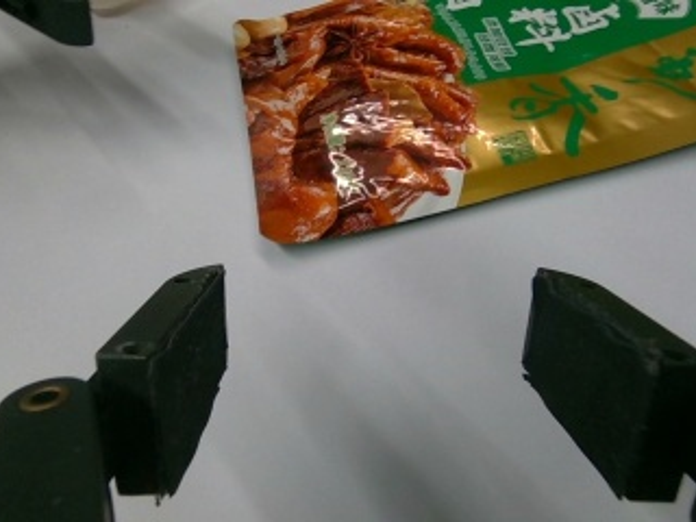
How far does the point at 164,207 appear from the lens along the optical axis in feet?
0.652

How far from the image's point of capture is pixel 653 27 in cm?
20.9

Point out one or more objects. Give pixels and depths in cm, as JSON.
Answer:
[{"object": "pouch", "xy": [436, 120], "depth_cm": 19.3}]

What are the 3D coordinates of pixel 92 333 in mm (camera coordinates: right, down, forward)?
(-93, 26, 167)

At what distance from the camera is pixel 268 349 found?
0.154 m

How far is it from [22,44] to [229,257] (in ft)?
0.855

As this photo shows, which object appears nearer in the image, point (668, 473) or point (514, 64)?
point (668, 473)

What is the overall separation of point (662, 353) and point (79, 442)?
3.03 inches

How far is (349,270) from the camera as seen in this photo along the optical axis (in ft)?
0.548

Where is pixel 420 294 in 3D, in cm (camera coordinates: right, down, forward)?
(2.4, 1.1, 15.8)

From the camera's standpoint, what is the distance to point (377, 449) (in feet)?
0.433

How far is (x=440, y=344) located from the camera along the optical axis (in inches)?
5.79

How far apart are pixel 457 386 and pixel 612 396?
6.7cm

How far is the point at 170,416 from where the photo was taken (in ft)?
0.226

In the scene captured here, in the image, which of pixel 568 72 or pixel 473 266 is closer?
pixel 473 266

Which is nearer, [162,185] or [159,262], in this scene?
[159,262]

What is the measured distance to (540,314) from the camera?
0.306 feet

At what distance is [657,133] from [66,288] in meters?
0.233
